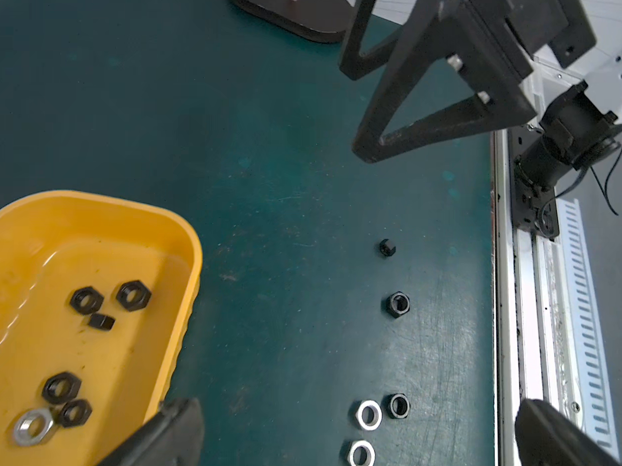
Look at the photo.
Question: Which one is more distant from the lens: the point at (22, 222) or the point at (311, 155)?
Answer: point at (311, 155)

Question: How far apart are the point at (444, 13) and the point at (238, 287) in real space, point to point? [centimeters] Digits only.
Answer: 30.1

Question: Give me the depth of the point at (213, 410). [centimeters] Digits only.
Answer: 31.5

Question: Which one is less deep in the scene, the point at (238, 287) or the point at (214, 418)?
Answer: point at (214, 418)

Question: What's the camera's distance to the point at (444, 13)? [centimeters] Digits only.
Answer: 12.3

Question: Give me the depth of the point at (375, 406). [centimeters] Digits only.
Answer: 31.5

